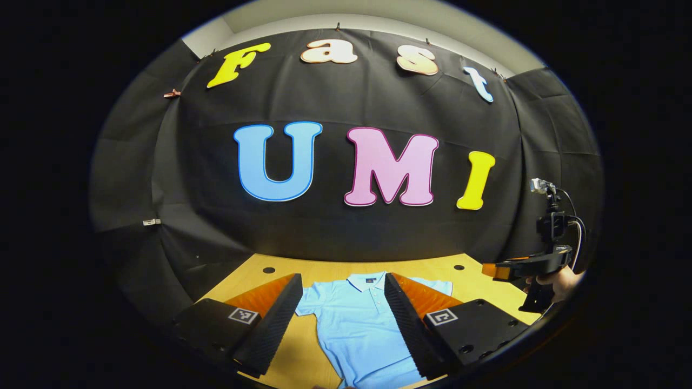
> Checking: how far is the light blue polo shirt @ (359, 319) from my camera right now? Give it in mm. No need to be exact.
368 mm
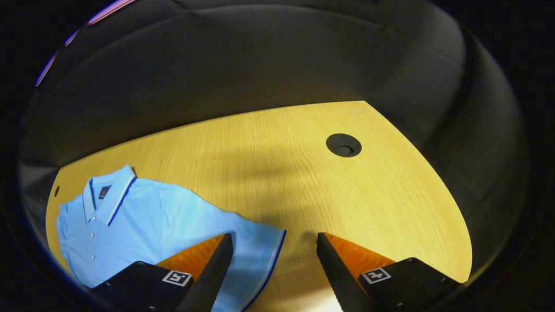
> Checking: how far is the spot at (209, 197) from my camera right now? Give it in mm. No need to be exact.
197 mm
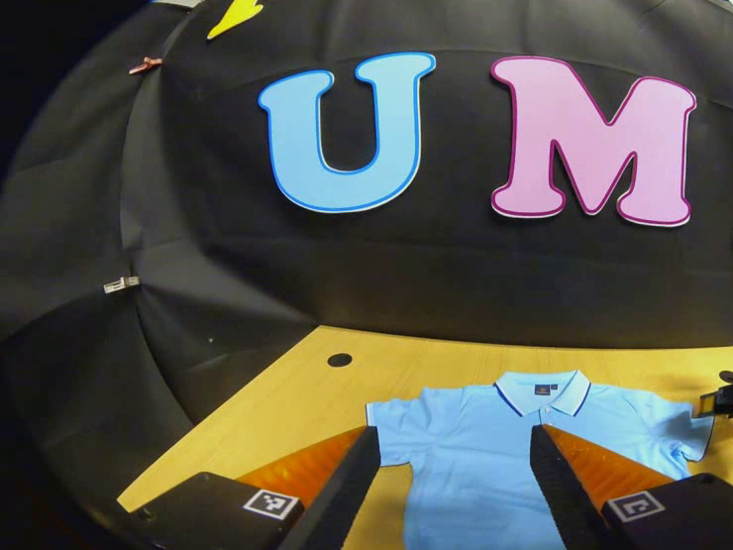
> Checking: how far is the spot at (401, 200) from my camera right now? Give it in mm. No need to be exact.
514 mm
